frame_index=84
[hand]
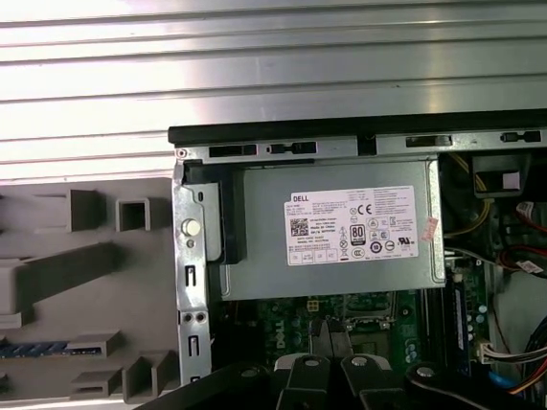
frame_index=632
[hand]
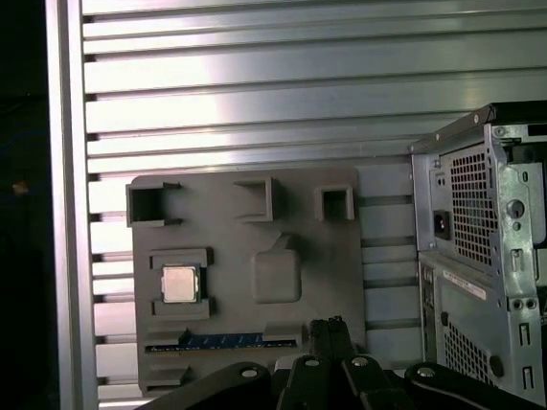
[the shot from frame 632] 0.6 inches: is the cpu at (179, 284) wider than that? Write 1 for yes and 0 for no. 1
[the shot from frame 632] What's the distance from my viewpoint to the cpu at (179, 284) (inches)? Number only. 13.8
